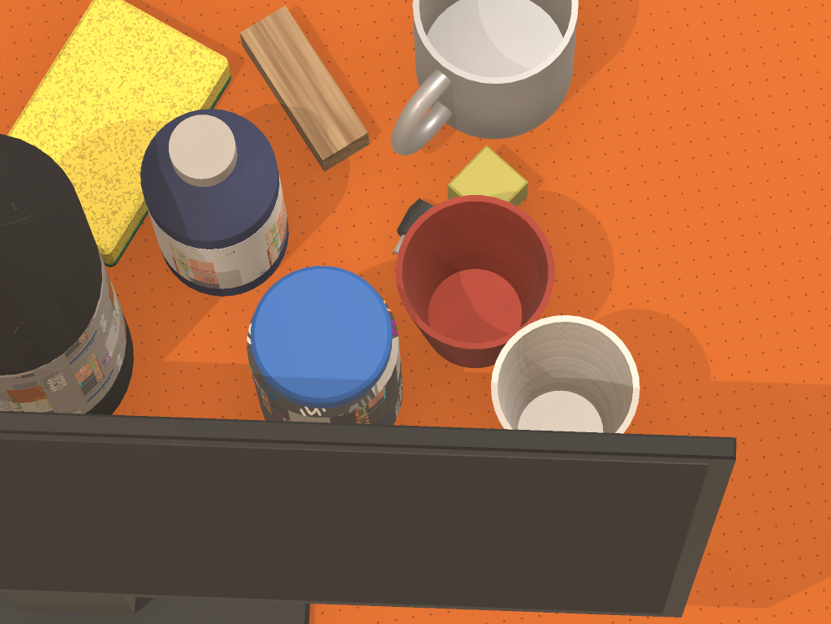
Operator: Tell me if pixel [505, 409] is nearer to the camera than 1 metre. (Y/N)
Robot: N
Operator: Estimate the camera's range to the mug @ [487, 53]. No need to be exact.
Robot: The depth is 1.8 metres.
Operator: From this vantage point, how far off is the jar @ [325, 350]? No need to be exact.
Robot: Close to 1.6 metres.
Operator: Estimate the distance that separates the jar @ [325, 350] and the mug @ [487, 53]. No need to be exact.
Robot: Roughly 0.2 metres in a straight line.
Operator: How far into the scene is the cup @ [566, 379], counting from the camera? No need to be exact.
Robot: Depth: 1.7 metres.
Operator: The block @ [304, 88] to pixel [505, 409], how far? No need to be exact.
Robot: My estimate is 0.2 metres.
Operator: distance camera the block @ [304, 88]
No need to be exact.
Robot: Depth: 1.8 metres.
